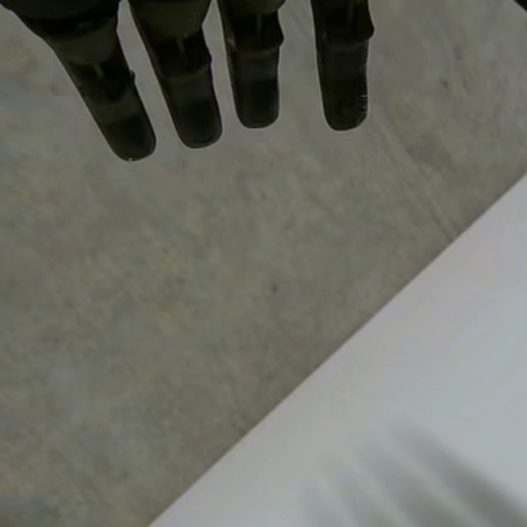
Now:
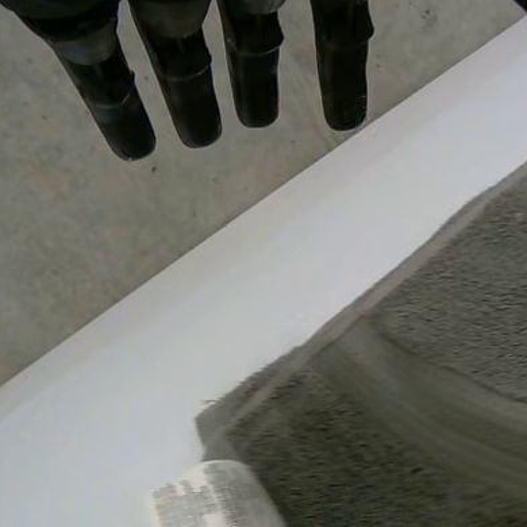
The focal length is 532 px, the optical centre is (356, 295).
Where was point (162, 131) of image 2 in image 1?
[280, 248]
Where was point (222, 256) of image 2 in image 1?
[360, 378]
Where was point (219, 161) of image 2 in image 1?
[342, 271]
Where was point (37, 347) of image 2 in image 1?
[168, 493]
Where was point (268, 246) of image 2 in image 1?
[417, 367]
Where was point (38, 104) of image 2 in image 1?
[159, 239]
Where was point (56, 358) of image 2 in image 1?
[191, 508]
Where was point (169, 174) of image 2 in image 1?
[290, 291]
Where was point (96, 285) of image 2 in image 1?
[224, 418]
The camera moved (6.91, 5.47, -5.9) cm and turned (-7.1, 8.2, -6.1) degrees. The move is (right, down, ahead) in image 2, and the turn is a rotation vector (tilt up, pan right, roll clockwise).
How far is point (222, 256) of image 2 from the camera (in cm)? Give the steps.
Same point in image 1: (360, 378)
Lens distortion: small
Without the rotation = (360, 378) rotated by (7.1, -8.2, 6.1) degrees = (278, 308)
Parallax in x = 278 − 222 = 56 px
Pixels from centre = 278 − 356 = -78 px
Depth = (focal length × move right − pixels from centre × move ahead) ÷ parallax = (532 × 6.91 − (-78) × (-5.9)) ÷ 56 = (3676.12 − 460.2) ÷ 56 = 3215.92 ÷ 56 = 57.4 cm
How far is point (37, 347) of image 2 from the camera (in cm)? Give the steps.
Same point in image 1: (168, 493)
Lens distortion: small
Without the rotation = (168, 493) rotated by (7.1, -8.2, 6.1) degrees = (68, 406)
Parallax in y = 406 − 347 = 59 px
Pixels from centre = 406 − 295 = 111 px
Depth = (focal length × move down − pixels from centre × move ahead) ÷ parallax = (532 × 5.47 − 111 × (-5.9)) ÷ 59 = (2910.04 − (-654.9)) ÷ 59 = 3564.94 ÷ 59 = 60.4 cm
